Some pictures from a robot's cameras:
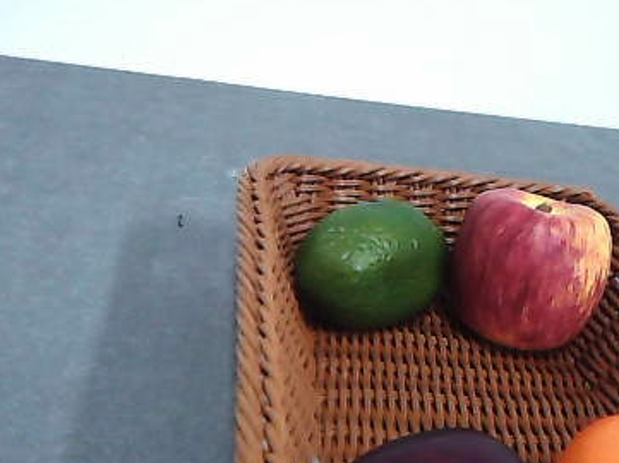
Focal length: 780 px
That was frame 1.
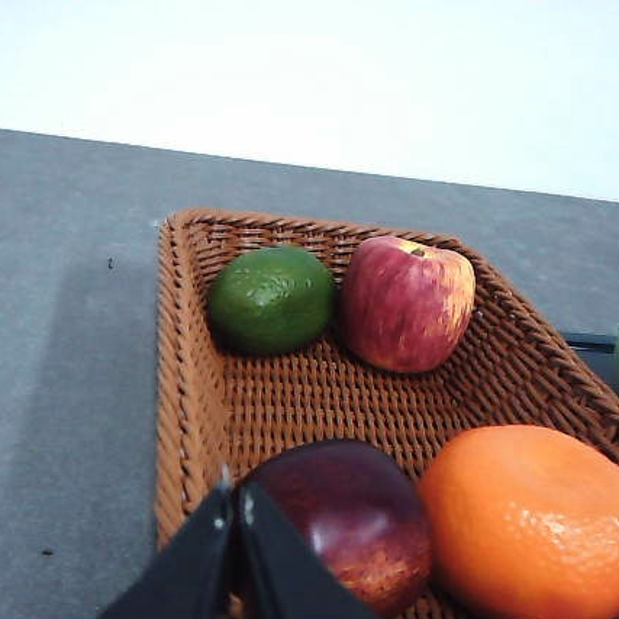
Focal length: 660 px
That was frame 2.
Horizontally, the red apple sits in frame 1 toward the right.
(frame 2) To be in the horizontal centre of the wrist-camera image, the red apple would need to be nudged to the left.
